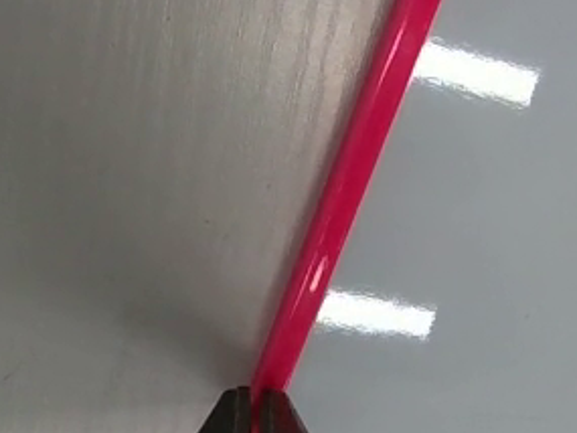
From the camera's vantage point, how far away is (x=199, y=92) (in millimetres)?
133

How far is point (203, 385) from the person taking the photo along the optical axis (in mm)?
150

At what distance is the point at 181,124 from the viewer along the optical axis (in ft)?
0.440

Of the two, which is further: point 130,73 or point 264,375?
point 264,375

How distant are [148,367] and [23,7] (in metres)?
0.066

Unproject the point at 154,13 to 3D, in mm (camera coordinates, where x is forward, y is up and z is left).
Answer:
(128, 31, 21)

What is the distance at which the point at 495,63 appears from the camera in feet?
0.457

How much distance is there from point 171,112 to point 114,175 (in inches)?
0.56

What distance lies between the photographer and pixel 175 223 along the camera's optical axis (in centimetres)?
13.9

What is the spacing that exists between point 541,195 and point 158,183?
69 millimetres

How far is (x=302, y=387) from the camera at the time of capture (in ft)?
0.503

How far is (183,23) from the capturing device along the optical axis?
0.129 m

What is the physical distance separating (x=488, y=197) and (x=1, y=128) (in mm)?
85

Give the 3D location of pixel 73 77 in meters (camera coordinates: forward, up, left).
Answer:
(0.129, 0.022, 0.034)

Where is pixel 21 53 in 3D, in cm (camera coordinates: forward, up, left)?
(12.7, 2.5, 4.2)

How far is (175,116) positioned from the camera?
0.133 meters

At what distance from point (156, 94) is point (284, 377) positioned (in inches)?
2.30

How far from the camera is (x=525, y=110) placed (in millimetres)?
143
